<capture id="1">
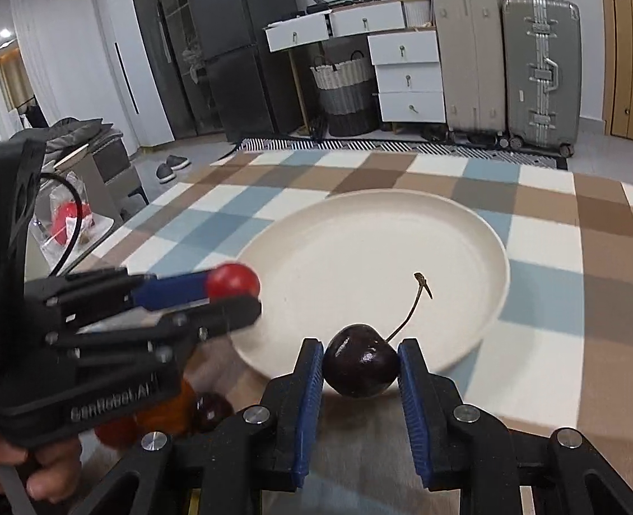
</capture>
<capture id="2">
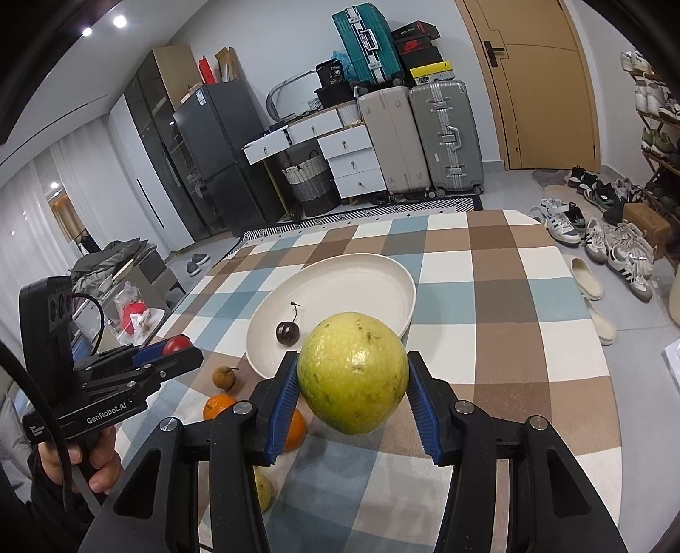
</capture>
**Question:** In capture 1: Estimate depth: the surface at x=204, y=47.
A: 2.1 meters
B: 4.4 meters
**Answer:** A

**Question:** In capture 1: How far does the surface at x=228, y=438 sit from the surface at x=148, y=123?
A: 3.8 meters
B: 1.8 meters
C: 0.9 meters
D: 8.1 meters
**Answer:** A

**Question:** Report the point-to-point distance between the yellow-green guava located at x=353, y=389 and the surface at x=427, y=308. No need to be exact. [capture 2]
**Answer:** 0.2 meters

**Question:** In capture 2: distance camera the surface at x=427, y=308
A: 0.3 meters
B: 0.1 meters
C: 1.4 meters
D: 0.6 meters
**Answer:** A

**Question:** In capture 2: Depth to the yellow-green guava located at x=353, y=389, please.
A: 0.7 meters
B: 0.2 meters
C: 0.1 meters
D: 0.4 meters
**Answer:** C

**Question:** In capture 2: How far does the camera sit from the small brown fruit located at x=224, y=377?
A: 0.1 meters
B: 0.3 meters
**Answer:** B

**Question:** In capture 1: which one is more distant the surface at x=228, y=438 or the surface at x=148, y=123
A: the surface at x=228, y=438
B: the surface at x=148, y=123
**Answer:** B

